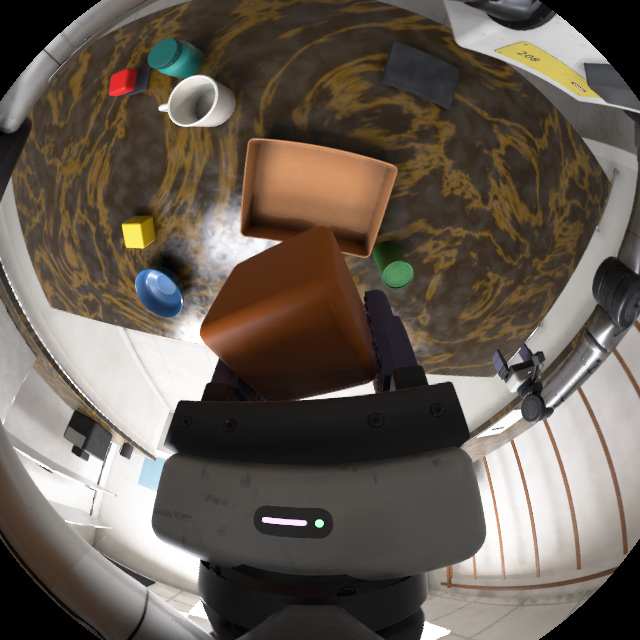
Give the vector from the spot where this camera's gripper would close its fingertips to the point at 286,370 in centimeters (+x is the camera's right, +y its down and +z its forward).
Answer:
(-1.0, 1.5, -5.3)

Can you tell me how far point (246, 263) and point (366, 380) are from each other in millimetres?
68

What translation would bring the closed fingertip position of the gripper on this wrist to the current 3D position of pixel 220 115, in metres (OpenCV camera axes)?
(-0.152, -0.317, 0.107)

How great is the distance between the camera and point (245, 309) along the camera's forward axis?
0.210 ft

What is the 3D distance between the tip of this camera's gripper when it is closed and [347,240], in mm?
341

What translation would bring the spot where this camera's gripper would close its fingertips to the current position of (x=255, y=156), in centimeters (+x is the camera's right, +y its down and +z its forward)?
(-10.6, -27.6, 18.3)

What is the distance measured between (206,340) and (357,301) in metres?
0.058

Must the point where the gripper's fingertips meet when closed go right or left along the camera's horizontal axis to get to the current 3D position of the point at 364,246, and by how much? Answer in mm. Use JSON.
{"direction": "right", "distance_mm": 86}

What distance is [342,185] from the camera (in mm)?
361

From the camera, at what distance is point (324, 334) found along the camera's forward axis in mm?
66

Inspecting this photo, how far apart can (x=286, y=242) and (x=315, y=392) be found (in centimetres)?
6.1

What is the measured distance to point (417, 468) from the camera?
0.148 ft

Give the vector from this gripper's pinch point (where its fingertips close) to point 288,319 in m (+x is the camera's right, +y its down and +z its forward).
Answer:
(-0.007, -0.003, -0.069)

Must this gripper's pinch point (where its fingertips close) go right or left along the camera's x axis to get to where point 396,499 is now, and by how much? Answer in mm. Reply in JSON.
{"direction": "right", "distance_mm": 19}

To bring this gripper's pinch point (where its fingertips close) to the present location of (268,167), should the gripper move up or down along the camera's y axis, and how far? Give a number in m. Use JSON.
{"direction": "up", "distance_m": 0.266}

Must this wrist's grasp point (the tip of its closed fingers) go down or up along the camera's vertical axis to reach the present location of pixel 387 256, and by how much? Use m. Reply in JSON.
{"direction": "up", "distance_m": 0.114}

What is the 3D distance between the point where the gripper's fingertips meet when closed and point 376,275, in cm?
38.9

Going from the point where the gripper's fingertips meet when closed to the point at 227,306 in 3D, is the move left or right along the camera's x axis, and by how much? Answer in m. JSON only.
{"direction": "left", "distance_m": 0.028}

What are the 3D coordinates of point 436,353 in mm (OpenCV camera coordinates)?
(361, 104, 658)

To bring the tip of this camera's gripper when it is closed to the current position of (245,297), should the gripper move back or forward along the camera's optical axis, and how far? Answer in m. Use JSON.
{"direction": "back", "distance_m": 0.063}
